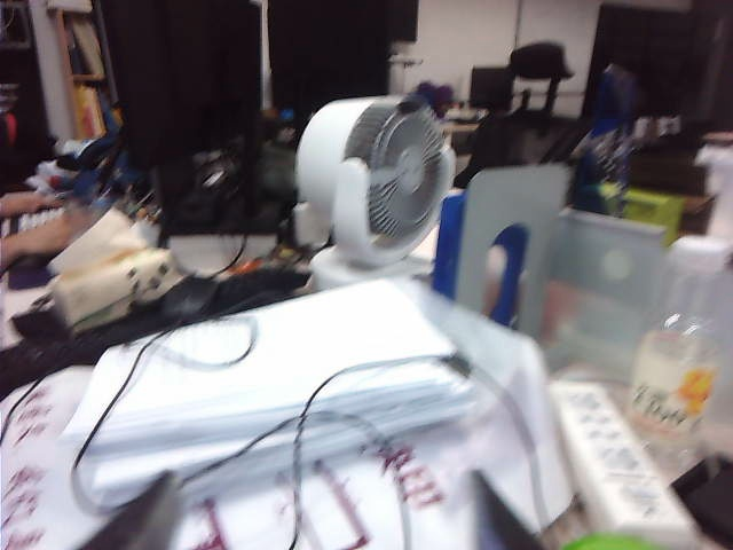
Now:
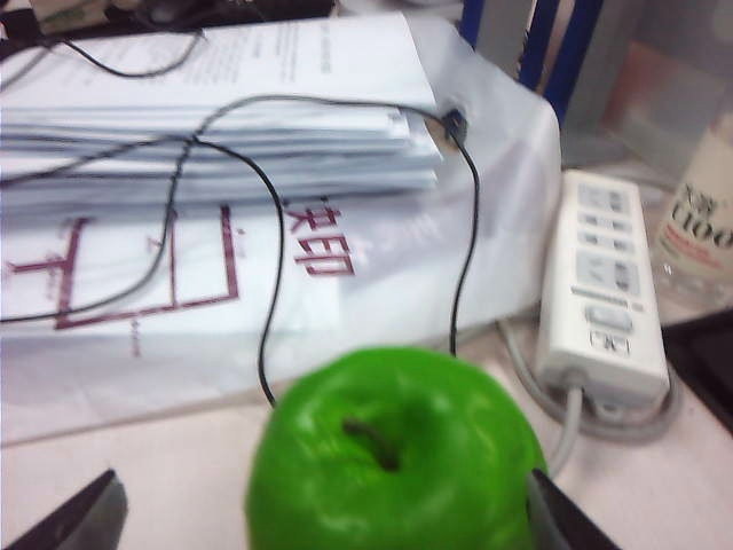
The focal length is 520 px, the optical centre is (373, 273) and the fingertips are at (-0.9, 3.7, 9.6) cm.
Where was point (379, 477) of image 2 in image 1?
out of view
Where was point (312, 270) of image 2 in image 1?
[418, 504]
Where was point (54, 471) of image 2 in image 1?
out of view
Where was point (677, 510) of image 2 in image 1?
out of view
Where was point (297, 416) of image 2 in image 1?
out of view
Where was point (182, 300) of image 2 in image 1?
out of view
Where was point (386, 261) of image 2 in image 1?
[465, 482]
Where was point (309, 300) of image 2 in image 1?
[428, 531]
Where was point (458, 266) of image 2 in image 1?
[524, 474]
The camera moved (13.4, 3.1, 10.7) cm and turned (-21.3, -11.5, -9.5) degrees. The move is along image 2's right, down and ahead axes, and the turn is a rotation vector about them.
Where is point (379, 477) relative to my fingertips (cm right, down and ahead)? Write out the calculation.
Match in image 1: out of view, so can't triangulate
Depth by eye: about 12.1 cm
Right of the camera = (x - centre x) * depth / focal length = (379 - 373) * 12.1 / 520 = 0.1 cm
Down from the camera = (y - centre y) * depth / focal length = (477 - 273) * 12.1 / 520 = 4.7 cm
Offset = (right, down, depth) - fingertips = (0.1, 4.7, 12.1) - (-0.9, 3.7, 9.6) = (1.0, 1.0, 2.5) cm
Would the fingertips close on that exact spot? no
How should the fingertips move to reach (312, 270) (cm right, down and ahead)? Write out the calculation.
Match in image 1: (418, 504)
Lens distortion: small
Without the rotation = (418, 504) rotated by (21.3, 11.5, 9.5) degrees = (497, 313)
Parallax in x = 497 - 312 = 185 px
Pixels from centre = 497 - 373 = 124 px
Depth = (focal length * move right - pixels from centre * move ahead) / parallax = (520 * 13.4 - 124 * 10.7) / 185 = (6968 - 1326.8) / 185 = 5641.2 / 185 = 30.5 cm
Right of the camera = (x - centre x) * depth / focal length = (312 - 373) * 30.5 / 520 = -3.6 cm
Down from the camera = (y - centre y) * depth / focal length = (270 - 273) * 30.5 / 520 = -0.2 cm
Offset = (right, down, depth) - fingertips = (-3.6, -0.2, 30.5) - (-0.9, 3.7, 9.6) = (-2.7, -3.9, 20.9) cm
Would the fingertips close on that exact spot? no
